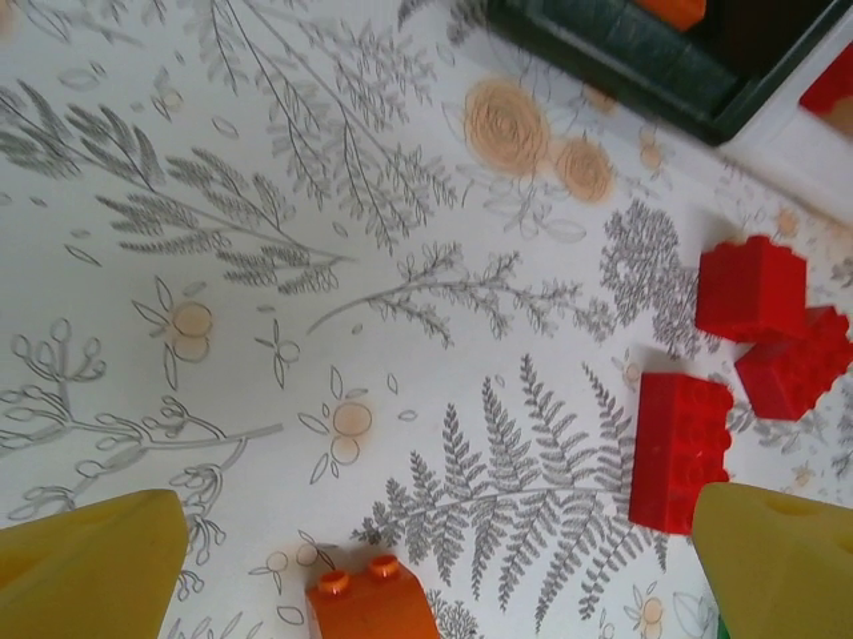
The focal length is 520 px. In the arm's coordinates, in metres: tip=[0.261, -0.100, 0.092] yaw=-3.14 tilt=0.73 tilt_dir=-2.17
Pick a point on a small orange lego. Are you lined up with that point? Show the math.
Small orange lego: at (371, 606)
Spot straight below the gripper: (326, 460)
Gap right in the picture ≈ 0.009 m
Gap up in the picture ≈ -0.040 m
Picture right, in the arm's axes = (cos(yaw), sin(yaw)) = (cos(-3.14), sin(-3.14)) = (-1.000, -0.002)
Picture up, in the arm's axes = (-sin(yaw), cos(yaw)) = (0.002, -1.000)
Move = gap right · picture right + gap up · picture up = 0.009 · (-1.000, -0.002) + (-0.040) · (0.002, -1.000) = (-0.009, 0.040) m
New position = tip + move = (0.261, -0.100) + (-0.009, 0.040) = (0.252, -0.060) m
Length of the move = √((-0.009)² + 0.040²) = 0.041 m
Lined up (within 0.02 m)? 0.041 ≥ 0.02, so no
